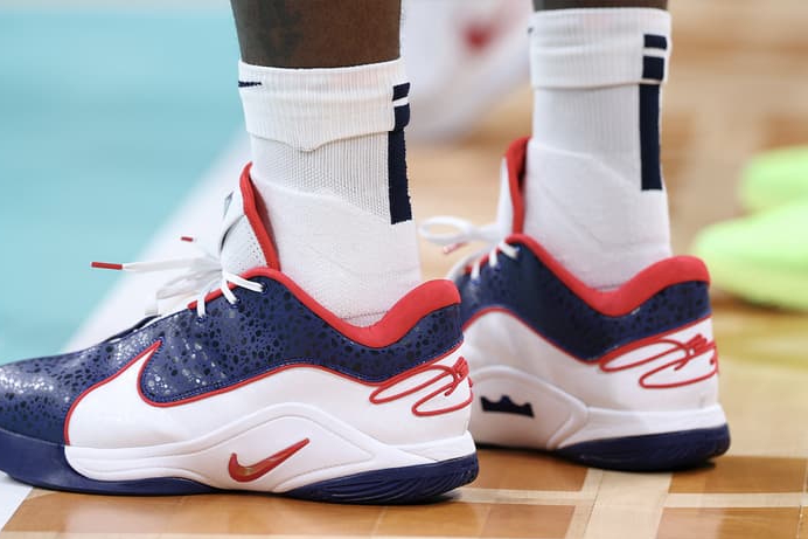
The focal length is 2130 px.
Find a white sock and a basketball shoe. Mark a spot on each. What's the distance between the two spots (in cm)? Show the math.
White sock: at (599, 139), depth ≈ 142.0 cm
Basketball shoe: at (242, 391), depth ≈ 134.9 cm
Offset in the image plane ≈ 28.6 cm
Depth offset = 142.0 - 134.9 = 7.1 cm
Straight-line distance = sqrt(offset in the image plane^2 + depth offset^2) = sqrt(28.6^2 + 7.1^2) = 29.5 cm
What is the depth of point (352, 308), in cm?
134.7
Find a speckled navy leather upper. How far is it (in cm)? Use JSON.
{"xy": [201, 358], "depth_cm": 136.0}
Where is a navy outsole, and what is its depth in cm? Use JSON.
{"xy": [336, 490], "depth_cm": 135.4}
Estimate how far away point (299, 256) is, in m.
1.341
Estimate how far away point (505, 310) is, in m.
1.450
